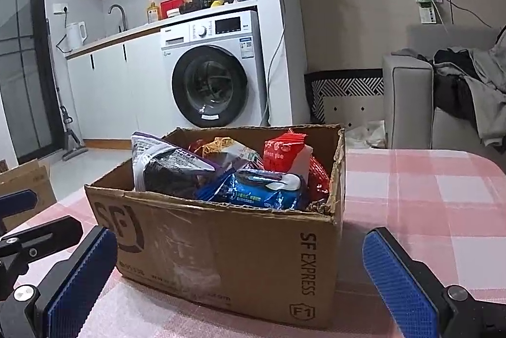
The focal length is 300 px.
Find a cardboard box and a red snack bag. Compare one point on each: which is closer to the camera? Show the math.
Cardboard box: pixel (252, 261), depth ≈ 20.1 cm
Red snack bag: pixel (281, 149), depth ≈ 27.0 cm
Depths: 20.1 < 27.0
Closer to the camera: cardboard box
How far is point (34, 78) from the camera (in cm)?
258.5
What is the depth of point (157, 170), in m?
0.235
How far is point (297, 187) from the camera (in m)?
0.225
